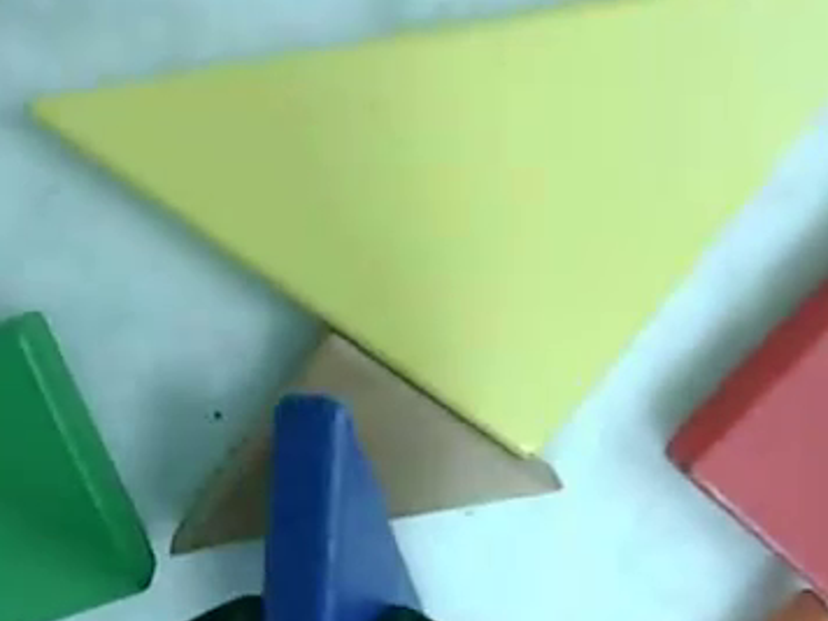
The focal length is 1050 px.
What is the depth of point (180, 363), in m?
0.125
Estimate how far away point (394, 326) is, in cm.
11.7
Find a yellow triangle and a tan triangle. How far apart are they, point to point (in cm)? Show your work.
Yellow triangle: pixel (484, 194), depth ≈ 11.3 cm
Tan triangle: pixel (438, 461), depth ≈ 12.3 cm
Offset across the image ≈ 2.9 cm
Depth offset = 12.3 - 11.3 = 1.0 cm
Total distance = sqrt(offset across the image^2 + depth offset^2) = sqrt(2.9^2 + 1.0^2) = 3.1 cm
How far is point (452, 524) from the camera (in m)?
0.133
